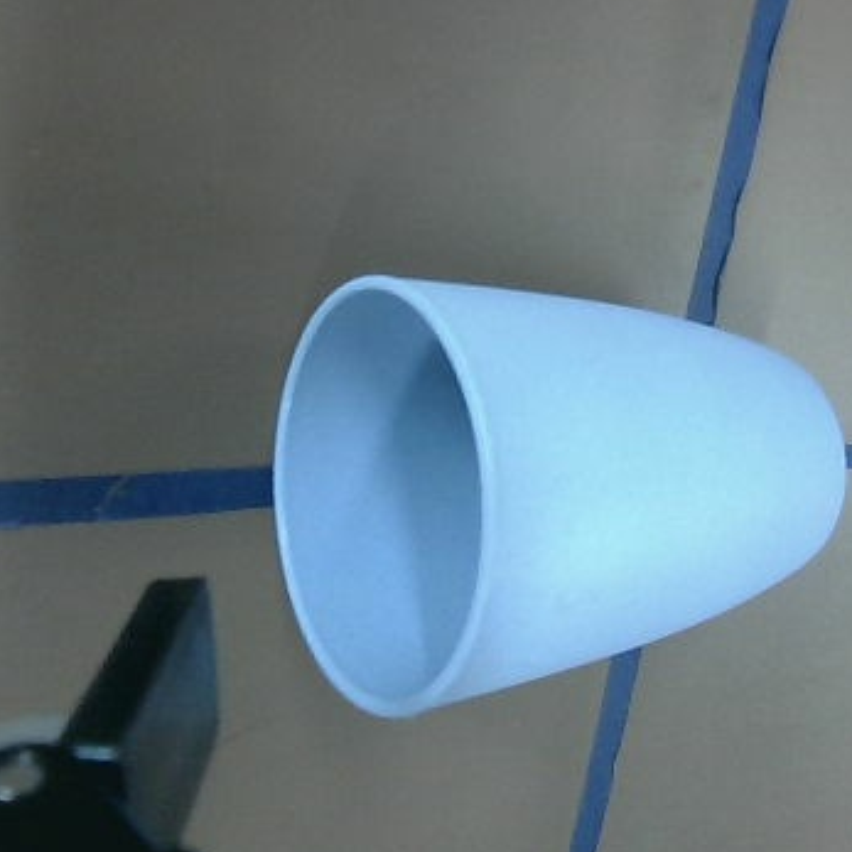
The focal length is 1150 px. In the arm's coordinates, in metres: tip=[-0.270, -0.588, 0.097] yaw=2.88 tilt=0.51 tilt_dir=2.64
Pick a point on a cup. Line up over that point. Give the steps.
Cup: at (531, 482)
Where the gripper would land: (482, 542)
Offset right in the picture ≈ 0.011 m
Offset up in the picture ≈ 0.007 m
Picture right, in the arm's axes = (cos(yaw), sin(yaw)) = (cos(2.88), sin(2.88)) = (-0.966, 0.259)
Picture up, in the arm's axes = (-sin(yaw), cos(yaw)) = (-0.259, -0.966)
Move = offset right × picture right + offset up × picture up = 0.011 × (-0.966, 0.259) + 0.007 × (-0.259, -0.966) = (-0.012, -0.004) m
Goal = tip + move = (-0.270, -0.588) + (-0.012, -0.004) = (-0.282, -0.592) m
Distance to move = √((-0.012)² + (-0.004)²) = 0.013 m
Already lined up (within 0.02 m)? 0.013 < 0.02, so yes
